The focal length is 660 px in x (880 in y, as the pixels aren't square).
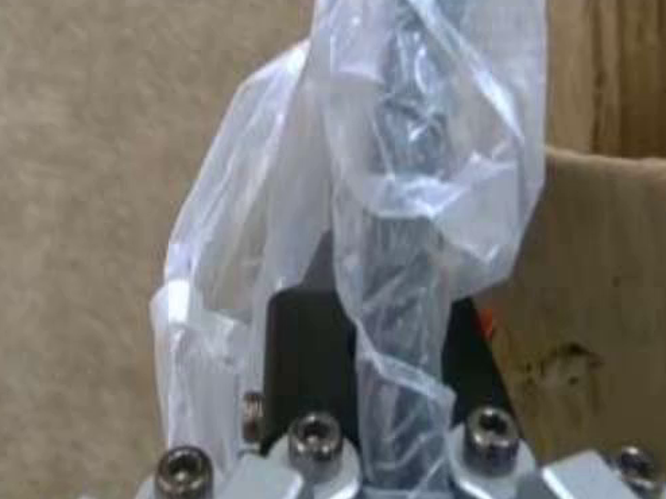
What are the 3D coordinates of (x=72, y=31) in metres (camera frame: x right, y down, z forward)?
(-0.171, -0.107, 0.425)

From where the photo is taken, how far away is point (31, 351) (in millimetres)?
356

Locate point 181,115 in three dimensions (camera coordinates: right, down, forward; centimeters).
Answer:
(-9.8, -6.5, 42.3)

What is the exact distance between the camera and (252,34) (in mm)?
456

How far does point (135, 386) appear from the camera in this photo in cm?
36.2

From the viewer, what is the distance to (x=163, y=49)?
43.6 centimetres

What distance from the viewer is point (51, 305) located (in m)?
0.366

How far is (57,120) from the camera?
40.3 cm

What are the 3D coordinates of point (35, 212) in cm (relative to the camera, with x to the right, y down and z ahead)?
(-17.7, -1.6, 38.2)

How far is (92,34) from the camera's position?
1.403 feet

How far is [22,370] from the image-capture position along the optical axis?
1.153 ft

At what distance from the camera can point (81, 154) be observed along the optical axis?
0.399 m
